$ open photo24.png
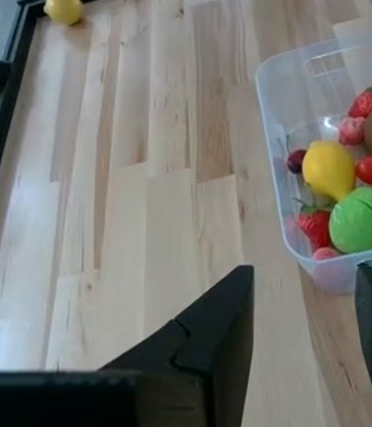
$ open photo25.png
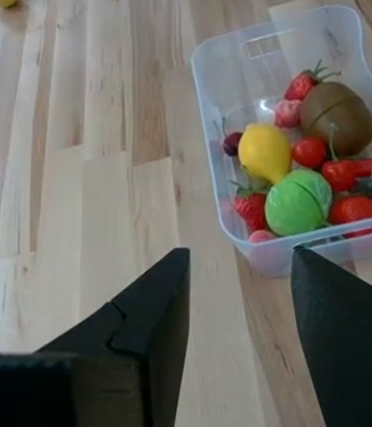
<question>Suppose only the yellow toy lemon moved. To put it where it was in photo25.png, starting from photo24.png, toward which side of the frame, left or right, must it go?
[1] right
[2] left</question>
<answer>[2] left</answer>
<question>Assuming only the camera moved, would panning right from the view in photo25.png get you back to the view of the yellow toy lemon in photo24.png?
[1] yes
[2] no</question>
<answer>[2] no</answer>
